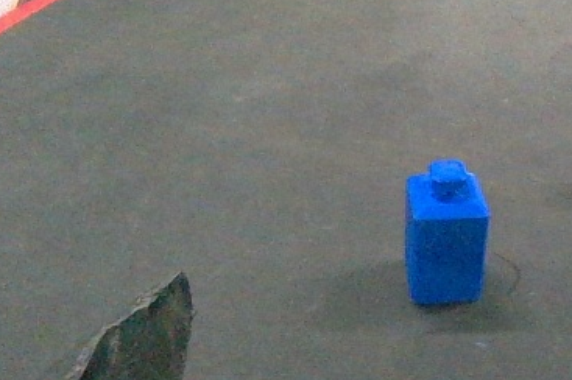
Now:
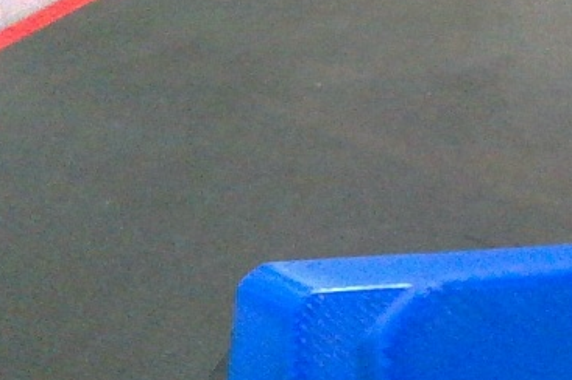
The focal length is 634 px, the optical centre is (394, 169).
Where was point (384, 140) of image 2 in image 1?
[312, 145]
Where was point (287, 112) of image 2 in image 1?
[208, 130]
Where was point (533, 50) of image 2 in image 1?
[449, 43]
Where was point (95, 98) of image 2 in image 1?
out of view
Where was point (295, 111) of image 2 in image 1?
[216, 128]
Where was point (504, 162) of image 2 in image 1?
[435, 151]
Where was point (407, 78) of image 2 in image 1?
[328, 83]
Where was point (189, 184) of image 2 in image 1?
[111, 213]
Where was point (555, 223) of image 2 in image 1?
[494, 201]
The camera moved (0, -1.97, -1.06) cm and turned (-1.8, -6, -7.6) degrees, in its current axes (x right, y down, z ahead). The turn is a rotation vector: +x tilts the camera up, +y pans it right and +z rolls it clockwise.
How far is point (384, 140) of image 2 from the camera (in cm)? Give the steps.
In image 1: (312, 145)
Lens distortion: small
Without the rotation = (312, 145) rotated by (1.8, 6, 7.6) degrees = (384, 119)
Parallax in y = 119 - 140 = -21 px
Pixels from centre = 119 - 169 = -50 px
Depth = (focal length * move down - pixels from centre * move ahead) / parallax = (634 * (-1.97) - (-50) * (-1.06)) / (-21) = (-1248.98 - 53) / (-21) = -1301.98 / (-21) = 62.0 cm
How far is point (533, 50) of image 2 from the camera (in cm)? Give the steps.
In image 1: (449, 43)
Lens distortion: small
Without the rotation = (449, 43) rotated by (1.8, 6, 7.6) degrees = (535, 33)
Parallax in y = 33 - 50 = -17 px
Pixels from centre = 33 - 169 = -136 px
Depth = (focal length * move down - pixels from centre * move ahead) / parallax = (634 * (-1.97) - (-136) * (-1.06)) / (-17) = (-1248.98 - 144.16) / (-17) = -1393.14 / (-17) = 81.9 cm
